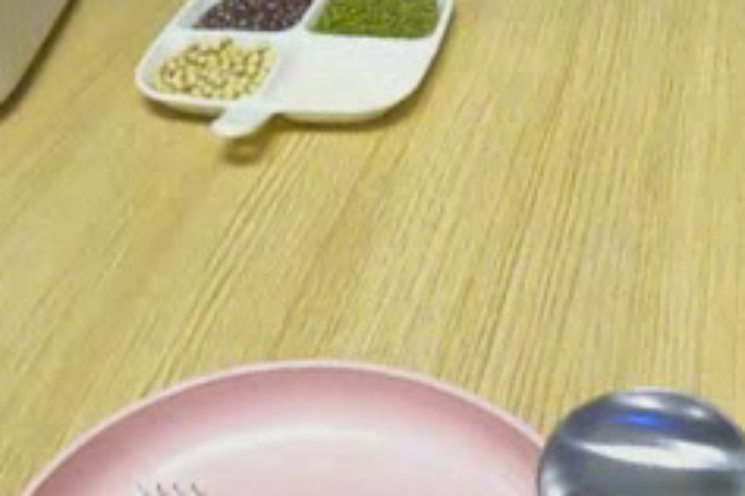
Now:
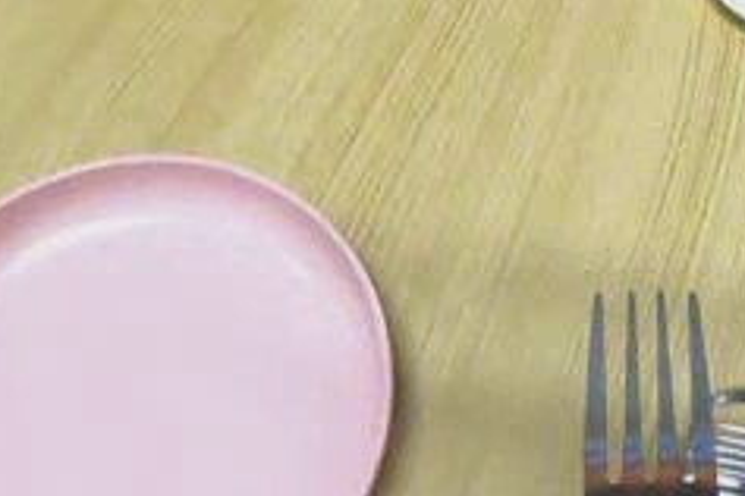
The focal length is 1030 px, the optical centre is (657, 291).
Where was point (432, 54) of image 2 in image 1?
[551, 238]
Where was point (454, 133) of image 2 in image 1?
[599, 315]
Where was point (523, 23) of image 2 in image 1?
[634, 200]
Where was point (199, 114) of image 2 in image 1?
[313, 313]
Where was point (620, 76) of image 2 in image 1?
out of view
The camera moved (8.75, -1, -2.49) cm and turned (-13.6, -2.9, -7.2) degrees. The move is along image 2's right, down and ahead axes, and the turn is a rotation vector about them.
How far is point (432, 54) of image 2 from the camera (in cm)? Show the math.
Same point in image 1: (551, 238)
Lens distortion: too large to triangulate
Depth ≈ 44.3 cm
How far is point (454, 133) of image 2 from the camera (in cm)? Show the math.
Same point in image 1: (599, 315)
Lens distortion: too large to triangulate
Depth ≈ 42.1 cm
